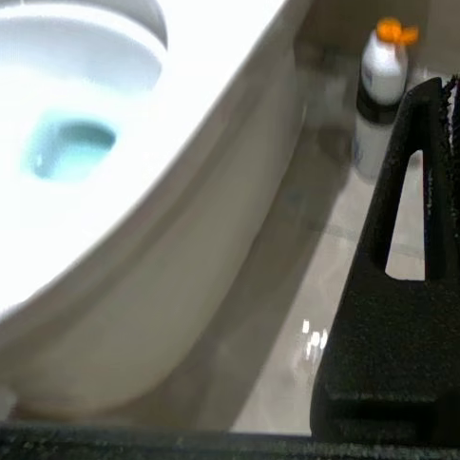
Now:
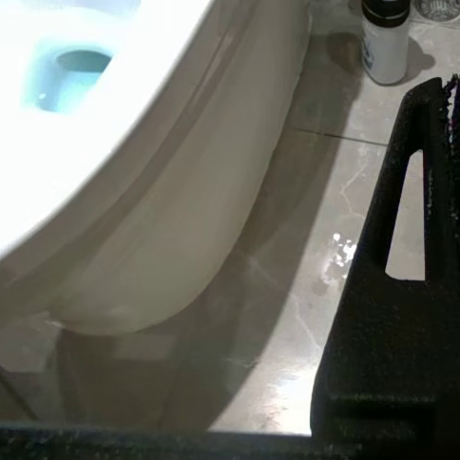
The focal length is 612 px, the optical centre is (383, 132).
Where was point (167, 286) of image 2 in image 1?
[134, 367]
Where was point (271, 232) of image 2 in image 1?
[244, 318]
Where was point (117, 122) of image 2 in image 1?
[119, 201]
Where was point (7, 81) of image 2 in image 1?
[7, 146]
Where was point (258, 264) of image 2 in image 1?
[227, 351]
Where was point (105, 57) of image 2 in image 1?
[108, 134]
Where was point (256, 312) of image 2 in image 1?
[220, 401]
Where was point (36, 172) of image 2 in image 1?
[34, 244]
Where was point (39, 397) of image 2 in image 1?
out of view
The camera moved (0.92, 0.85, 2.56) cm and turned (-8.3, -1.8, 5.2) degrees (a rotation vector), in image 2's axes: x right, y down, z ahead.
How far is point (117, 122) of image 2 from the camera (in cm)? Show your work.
In image 1: (119, 201)
Lens distortion: small
With the camera's turn undone = (119, 201) rotated by (8.3, 1.8, -5.2) degrees = (147, 134)
Shift in x = 147 - 117 = 30 px
Pixels from centre = 147 - 383 = -236 px
Depth = (focal length · move right - pixels from centre · move ahead) / shift = (612 · 0.92 - (-236) · 2.56) / 30 = (563.04 - (-604.16)) / 30 = 1167.2 / 30 = 38.9 cm
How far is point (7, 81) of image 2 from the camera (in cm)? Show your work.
In image 1: (7, 146)
Lens distortion: small
With the camera's turn undone = (7, 146) rotated by (8.3, 1.8, -5.2) degrees = (31, 90)
Shift in x = 31 - 7 = 24 px
Pixels from centre = 31 - 383 = -352 px
Depth = (focal length · move right - pixels from centre · move ahead) / shift = (612 · 0.92 - (-352) · 2.56) / 24 = (563.04 - (-901.12)) / 24 = 1464.16 / 24 = 61.0 cm
